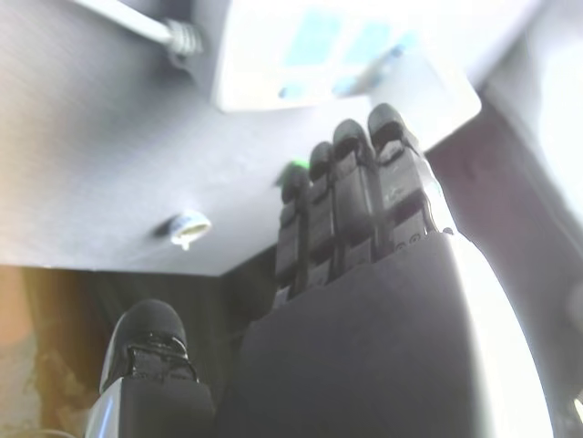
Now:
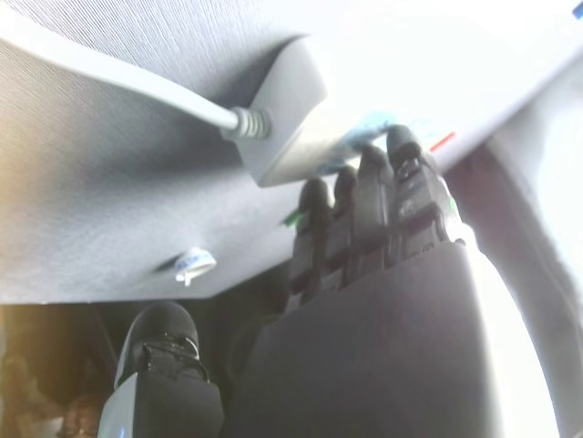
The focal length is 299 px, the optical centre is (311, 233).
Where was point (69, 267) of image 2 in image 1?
[63, 224]
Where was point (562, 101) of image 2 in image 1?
[556, 33]
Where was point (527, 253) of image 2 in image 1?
[535, 202]
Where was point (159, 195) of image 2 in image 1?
[132, 138]
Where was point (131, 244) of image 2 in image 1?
[119, 199]
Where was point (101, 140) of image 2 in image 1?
[55, 65]
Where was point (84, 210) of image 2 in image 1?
[59, 152]
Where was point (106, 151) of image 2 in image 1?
[63, 78]
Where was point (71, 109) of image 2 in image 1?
[17, 26]
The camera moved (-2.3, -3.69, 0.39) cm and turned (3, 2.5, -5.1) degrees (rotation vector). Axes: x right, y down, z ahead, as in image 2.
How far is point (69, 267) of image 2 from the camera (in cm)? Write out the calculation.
Same point in image 1: (63, 224)
Lens distortion: small
Corrected for the turn = (63, 224) rotated by (-3, -2.5, 5.1) degrees = (42, 216)
Shift in y = 216 - 267 = -51 px
Pixels from centre = 216 - 233 = -17 px
Depth = (focal length * move down - pixels from centre * move ahead) / shift = (299 * (-3.69) - (-17) * 0.39) / (-51) = (-1103.31 - (-6.63)) / (-51) = -1096.68 / (-51) = 21.5 cm
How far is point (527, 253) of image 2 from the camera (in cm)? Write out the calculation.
Same point in image 1: (535, 202)
Lens distortion: small
Corrected for the turn = (535, 202) rotated by (-3, -2.5, 5.1) degrees = (516, 237)
Shift in y = 237 - 253 = -16 px
Pixels from centre = 237 - 233 = 4 px
Depth = (focal length * move down - pixels from centre * move ahead) / shift = (299 * (-3.69) - 4 * 0.39) / (-16) = (-1103.31 - 1.56) / (-16) = -1104.87 / (-16) = 69.1 cm
